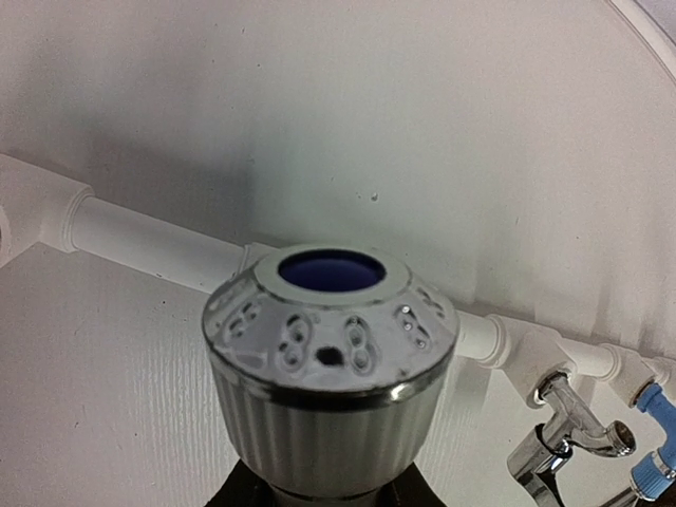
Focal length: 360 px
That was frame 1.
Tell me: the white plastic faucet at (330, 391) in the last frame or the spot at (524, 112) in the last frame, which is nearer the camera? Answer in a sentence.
Of the white plastic faucet at (330, 391) in the last frame and the spot at (524, 112) in the last frame, the shallower in depth is the white plastic faucet at (330, 391) in the last frame.
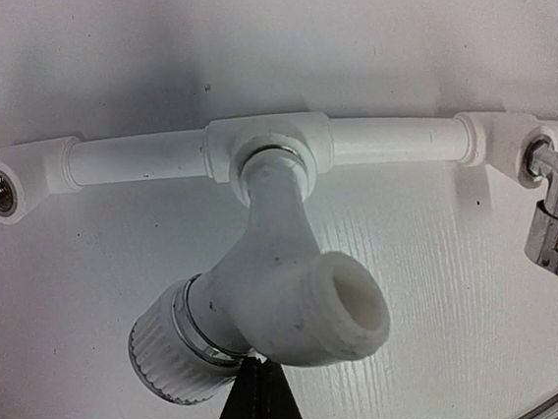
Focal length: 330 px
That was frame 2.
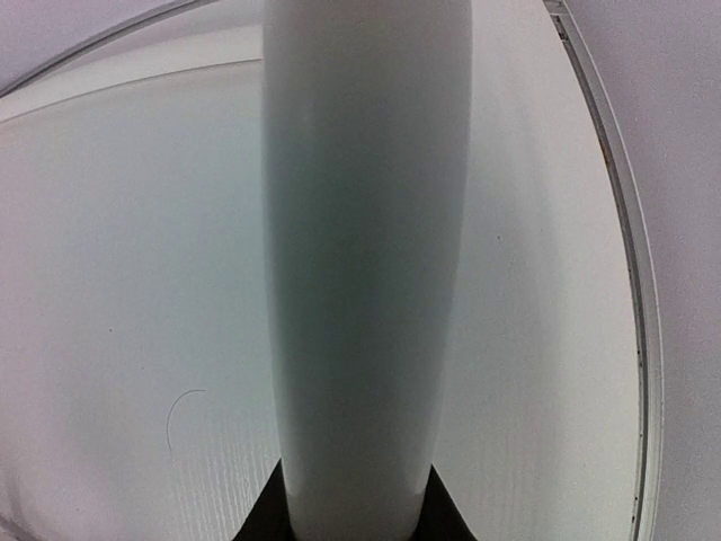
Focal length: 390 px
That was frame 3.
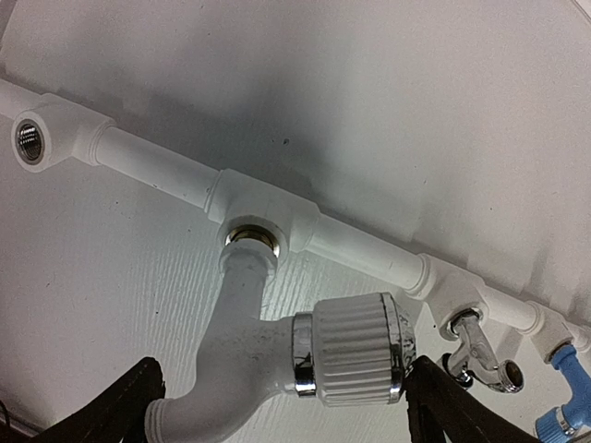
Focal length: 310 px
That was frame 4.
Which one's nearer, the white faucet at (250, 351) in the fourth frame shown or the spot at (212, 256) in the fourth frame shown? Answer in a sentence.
Between the spot at (212, 256) in the fourth frame shown and the white faucet at (250, 351) in the fourth frame shown, the nearer to the camera turns out to be the white faucet at (250, 351) in the fourth frame shown.
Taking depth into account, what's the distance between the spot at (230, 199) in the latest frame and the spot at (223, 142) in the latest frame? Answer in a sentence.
The estimated distance from the spot at (223, 142) in the latest frame to the spot at (230, 199) in the latest frame is 2.0 in.
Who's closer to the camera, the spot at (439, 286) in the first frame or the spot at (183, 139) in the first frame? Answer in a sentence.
Between the spot at (439, 286) in the first frame and the spot at (183, 139) in the first frame, the one that comes first in depth is the spot at (183, 139) in the first frame.
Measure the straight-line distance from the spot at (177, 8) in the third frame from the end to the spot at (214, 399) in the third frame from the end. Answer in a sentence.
Measured in 3D, the distance from the spot at (177, 8) in the third frame from the end to the spot at (214, 399) in the third frame from the end is 10.4 in.
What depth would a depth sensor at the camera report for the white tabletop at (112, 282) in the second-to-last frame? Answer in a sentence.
The distance between the camera and the white tabletop at (112, 282) in the second-to-last frame comes out to 8.6 in.
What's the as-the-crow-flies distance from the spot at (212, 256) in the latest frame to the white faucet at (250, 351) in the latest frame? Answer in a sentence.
The Euclidean distance from the spot at (212, 256) in the latest frame to the white faucet at (250, 351) in the latest frame measures 5.0 in.
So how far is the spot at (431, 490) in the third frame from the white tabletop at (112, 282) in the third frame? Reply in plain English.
Straight-line distance, the spot at (431, 490) in the third frame to the white tabletop at (112, 282) in the third frame: 9.0 in.
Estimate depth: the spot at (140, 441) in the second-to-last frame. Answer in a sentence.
The distance between the lens and the spot at (140, 441) in the second-to-last frame is 7.8 in.
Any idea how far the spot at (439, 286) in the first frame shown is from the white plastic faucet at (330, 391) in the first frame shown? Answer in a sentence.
The straight-line distance between the spot at (439, 286) in the first frame shown and the white plastic faucet at (330, 391) in the first frame shown is 7.0 in.
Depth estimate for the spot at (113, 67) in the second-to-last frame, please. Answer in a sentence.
The spot at (113, 67) in the second-to-last frame sits 9.7 in from the camera.
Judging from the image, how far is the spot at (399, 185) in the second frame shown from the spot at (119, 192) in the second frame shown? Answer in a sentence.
A string stretched from the spot at (399, 185) in the second frame shown to the spot at (119, 192) in the second frame shown would measure 6.8 in.
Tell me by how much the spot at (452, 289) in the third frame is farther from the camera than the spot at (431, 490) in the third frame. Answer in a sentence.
The offset in depth of the spot at (452, 289) in the third frame relative to the spot at (431, 490) in the third frame is 4.3 in.
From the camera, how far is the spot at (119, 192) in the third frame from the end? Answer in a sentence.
The depth at the spot at (119, 192) in the third frame from the end is 7.5 in.
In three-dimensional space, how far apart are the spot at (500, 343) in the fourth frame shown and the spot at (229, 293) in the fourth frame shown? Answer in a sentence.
Between the spot at (500, 343) in the fourth frame shown and the spot at (229, 293) in the fourth frame shown, the distance is 11.5 in.
